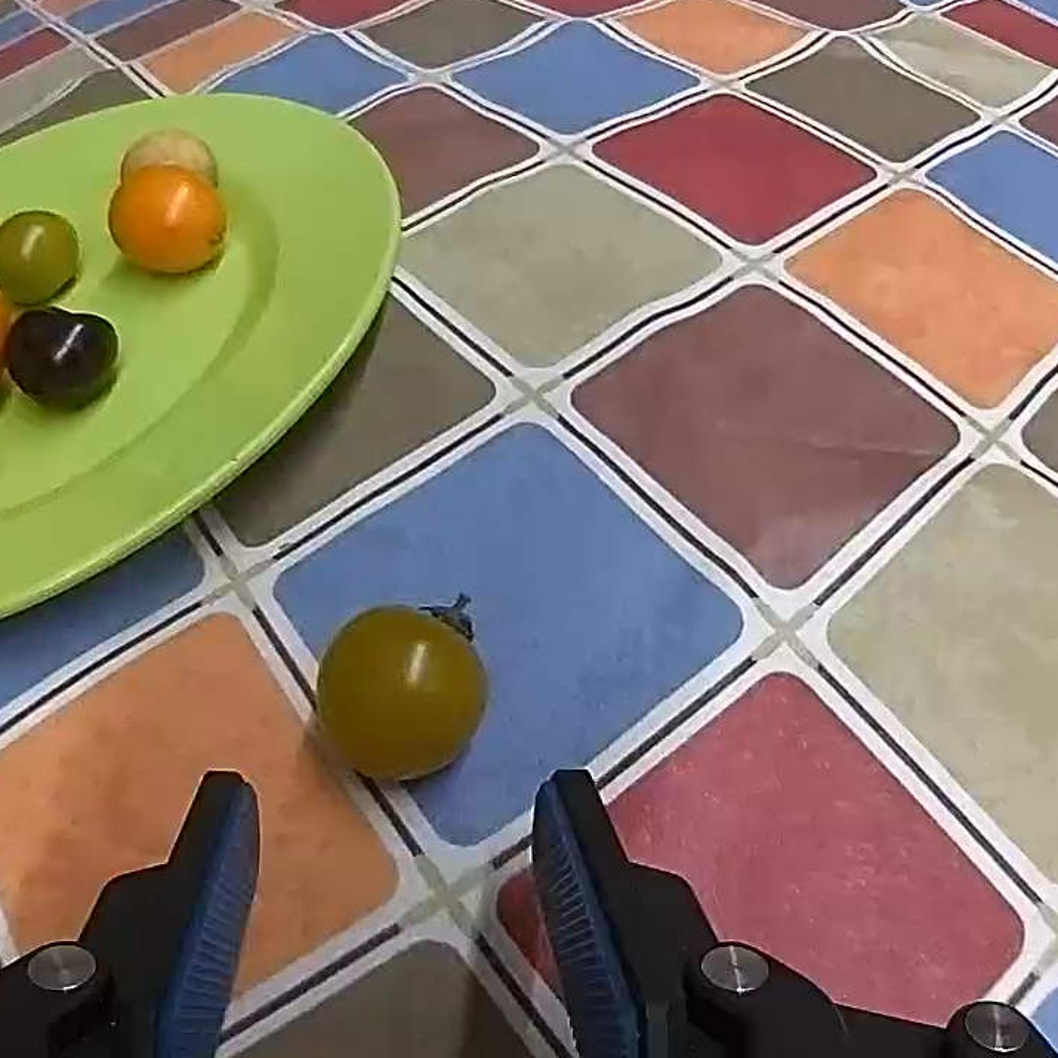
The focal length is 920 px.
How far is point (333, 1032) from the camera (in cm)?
12.8
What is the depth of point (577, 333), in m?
0.208
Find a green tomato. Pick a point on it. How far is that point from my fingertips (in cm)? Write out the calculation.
Where the fingertips would meet: pixel (403, 802), depth ≈ 12.9 cm
Green tomato: pixel (401, 682), depth ≈ 13.9 cm
Ahead = object depth - fingertip depth = 13.9 - 12.9 = 1.0 cm
Right of the fingertips ≈ 0.0 cm
Down from the fingertips ≈ -1.6 cm
Total distance = sqrt(ahead^2 + right^2 + down^2) = sqrt(1.0^2 + 0.0^2 + (-1.6)^2) = 1.9 cm
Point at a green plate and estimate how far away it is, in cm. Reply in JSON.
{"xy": [230, 348], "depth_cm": 21.3}
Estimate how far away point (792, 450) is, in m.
0.178
